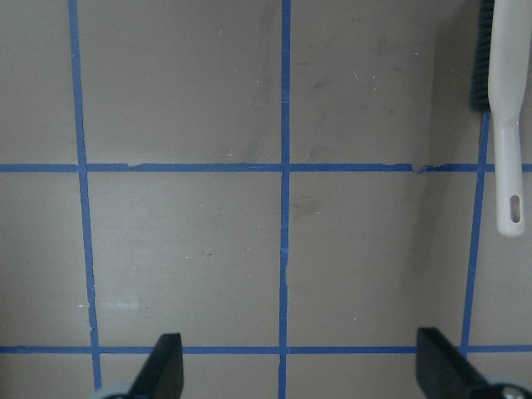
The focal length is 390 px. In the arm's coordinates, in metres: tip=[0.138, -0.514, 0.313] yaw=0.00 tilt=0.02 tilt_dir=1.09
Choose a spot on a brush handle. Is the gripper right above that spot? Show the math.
Brush handle: at (512, 14)
Where the gripper would land: (277, 225)
Error right in the picture ≈ 0.241 m
Error up in the picture ≈ 0.220 m
Picture right, in the arm's axes = (cos(yaw), sin(yaw)) = (cos(0.00), sin(0.00)) = (1.000, 0.000)
Picture up, in the arm's axes = (-sin(yaw), cos(yaw)) = (0.000, 1.000)
Move = error right · picture right + error up · picture up = 0.241 · (1.000, 0.000) + 0.220 · (0.000, 1.000) = (0.241, 0.220) m
Target = tip + move = (0.138, -0.514) + (0.241, 0.220) = (0.379, -0.294) m
Length of the move = √(0.241² + 0.220²) = 0.326 m
Lined up (within 0.02 m)? 0.326 ≥ 0.02, so no
